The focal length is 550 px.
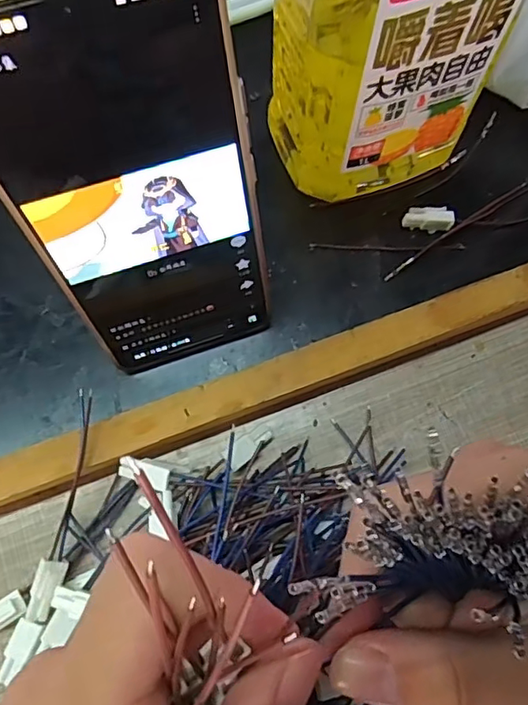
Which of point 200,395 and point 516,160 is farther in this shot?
point 516,160

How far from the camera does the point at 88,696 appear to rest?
0.112 m

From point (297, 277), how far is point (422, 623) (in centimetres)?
18.3

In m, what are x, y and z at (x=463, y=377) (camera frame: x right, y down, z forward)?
(0.100, 0.013, 0.271)

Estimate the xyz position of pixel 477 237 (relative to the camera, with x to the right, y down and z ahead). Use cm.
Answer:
(11.6, -6.2, 29.5)

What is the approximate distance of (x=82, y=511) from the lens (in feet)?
0.827

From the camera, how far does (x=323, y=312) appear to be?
0.284m

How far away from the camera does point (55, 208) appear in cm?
18.3

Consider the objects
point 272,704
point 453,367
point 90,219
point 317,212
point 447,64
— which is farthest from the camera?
point 317,212

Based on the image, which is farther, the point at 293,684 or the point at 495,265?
the point at 495,265

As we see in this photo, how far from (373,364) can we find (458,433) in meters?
0.056

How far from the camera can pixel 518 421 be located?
0.862 feet

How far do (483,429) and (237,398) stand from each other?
121 mm

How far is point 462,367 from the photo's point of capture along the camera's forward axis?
10.72 inches

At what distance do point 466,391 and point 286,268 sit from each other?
0.367 ft

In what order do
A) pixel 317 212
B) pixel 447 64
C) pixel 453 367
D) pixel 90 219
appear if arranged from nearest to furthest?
1. pixel 90 219
2. pixel 447 64
3. pixel 453 367
4. pixel 317 212

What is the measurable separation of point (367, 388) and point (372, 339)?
0.027 metres

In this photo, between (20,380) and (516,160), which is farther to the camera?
(516,160)

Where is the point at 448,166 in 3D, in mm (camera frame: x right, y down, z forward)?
(105, -105, 311)

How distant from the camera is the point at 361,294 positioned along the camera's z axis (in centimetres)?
28.8

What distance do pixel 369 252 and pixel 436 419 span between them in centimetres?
9.6

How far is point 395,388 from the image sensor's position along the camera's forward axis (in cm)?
26.9

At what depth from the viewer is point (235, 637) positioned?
0.422 feet
